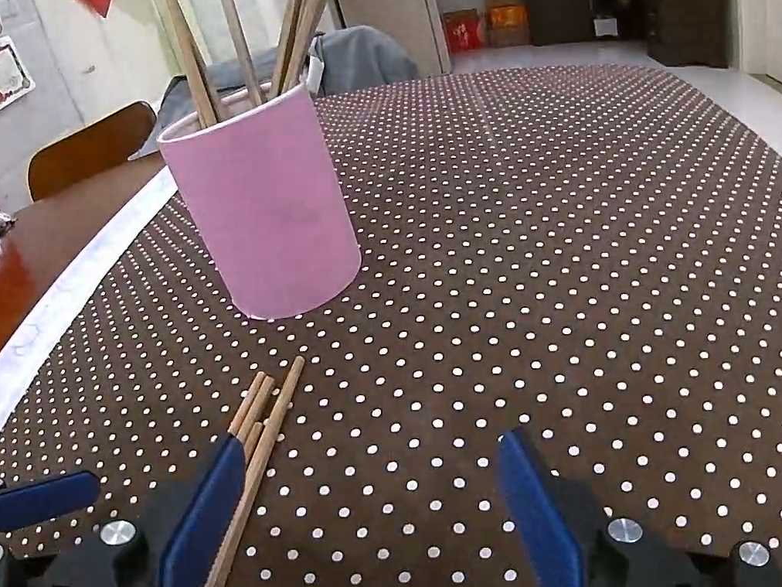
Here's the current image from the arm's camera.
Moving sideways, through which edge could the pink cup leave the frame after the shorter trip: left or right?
left

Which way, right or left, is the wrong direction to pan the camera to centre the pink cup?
right

